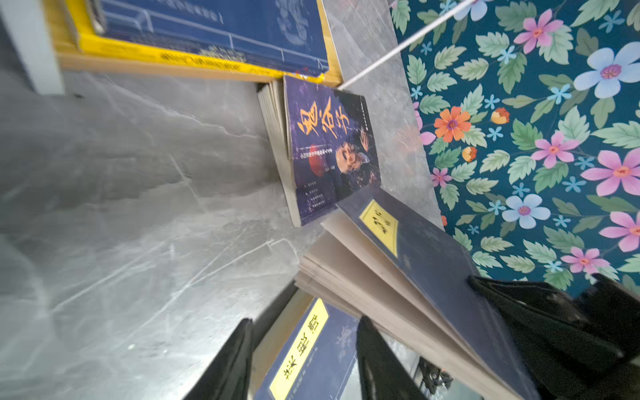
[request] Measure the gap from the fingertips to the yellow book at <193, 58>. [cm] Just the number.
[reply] 17.4
